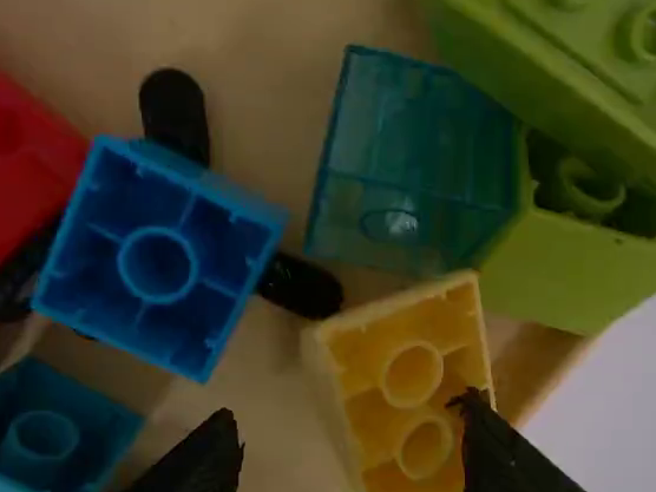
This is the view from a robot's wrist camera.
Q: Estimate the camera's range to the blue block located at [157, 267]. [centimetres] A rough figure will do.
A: 8
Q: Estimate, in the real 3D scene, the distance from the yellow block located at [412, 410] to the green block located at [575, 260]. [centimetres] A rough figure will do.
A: 4
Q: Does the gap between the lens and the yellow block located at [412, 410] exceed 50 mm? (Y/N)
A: Y.
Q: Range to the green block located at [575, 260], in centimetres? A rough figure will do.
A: 8
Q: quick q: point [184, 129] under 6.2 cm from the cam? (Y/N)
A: N.
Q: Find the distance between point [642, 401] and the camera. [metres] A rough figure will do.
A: 0.11
